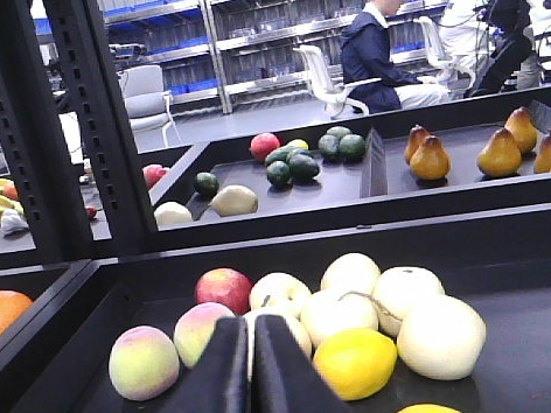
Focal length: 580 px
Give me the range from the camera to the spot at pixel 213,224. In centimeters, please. 93.0 centimeters
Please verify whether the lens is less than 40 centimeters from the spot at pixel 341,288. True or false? false
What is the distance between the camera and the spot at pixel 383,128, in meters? 1.558 meters
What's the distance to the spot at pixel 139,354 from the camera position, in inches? 24.3 inches
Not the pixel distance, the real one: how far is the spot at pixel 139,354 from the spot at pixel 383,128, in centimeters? 109.9 centimeters
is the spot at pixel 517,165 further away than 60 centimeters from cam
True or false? true
